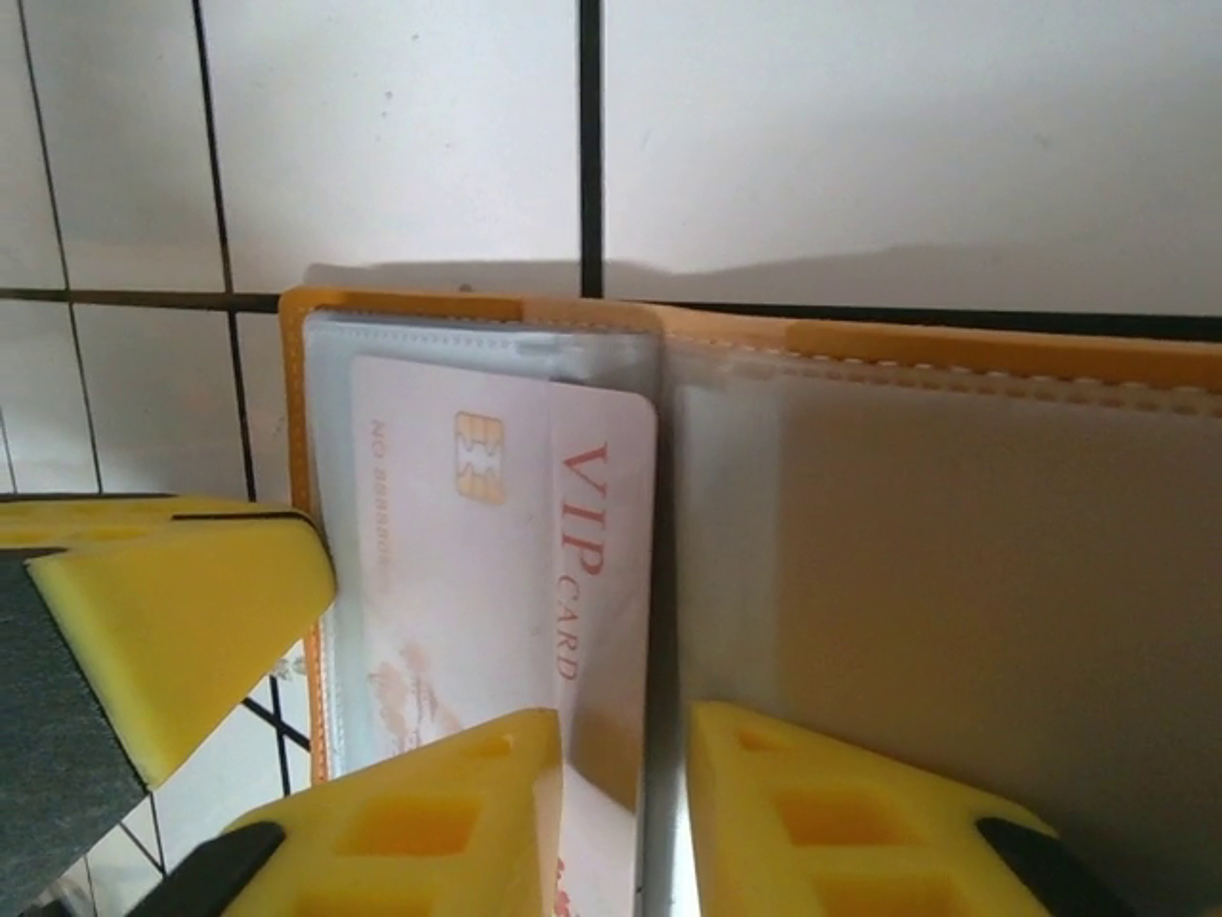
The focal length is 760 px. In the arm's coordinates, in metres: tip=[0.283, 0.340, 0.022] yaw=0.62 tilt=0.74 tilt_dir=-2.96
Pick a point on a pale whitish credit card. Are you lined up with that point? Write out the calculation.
Pale whitish credit card: at (501, 554)
Going straight down, the gripper lands at: (627, 745)
Gap right in the picture ≈ -0.021 m
Gap up in the picture ≈ 0.021 m
Picture right, in the arm's axes = (cos(yaw), sin(yaw)) = (cos(0.62), sin(0.62)) = (0.814, 0.581)
Picture up, in the arm's axes = (-sin(yaw), cos(yaw)) = (-0.581, 0.814)
Move = gap right * picture right + gap up * picture up = -0.021 * (0.814, 0.581) + 0.021 * (-0.581, 0.814) = (-0.029, 0.005) m
Goal = tip + move = (0.283, 0.340) + (-0.029, 0.005) = (0.254, 0.345) m
Length of the move = sqrt((-0.029)^2 + 0.005^2) = 0.029 m
Lined up (within 0.02 m)? 0.029 >= 0.02, so no
